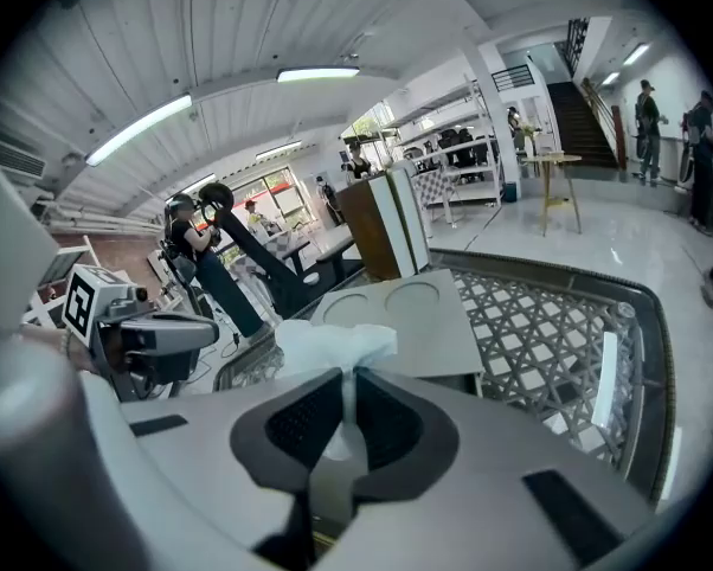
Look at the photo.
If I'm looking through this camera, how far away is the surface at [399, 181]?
11.7 in

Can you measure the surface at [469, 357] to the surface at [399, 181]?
11.8 in

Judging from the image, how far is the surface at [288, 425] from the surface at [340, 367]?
1.9 in

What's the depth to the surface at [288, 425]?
2.4 in

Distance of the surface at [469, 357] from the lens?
5.8 in

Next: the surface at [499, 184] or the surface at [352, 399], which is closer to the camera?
the surface at [352, 399]

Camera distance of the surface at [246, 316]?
63.2 in

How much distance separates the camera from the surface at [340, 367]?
4.1 in

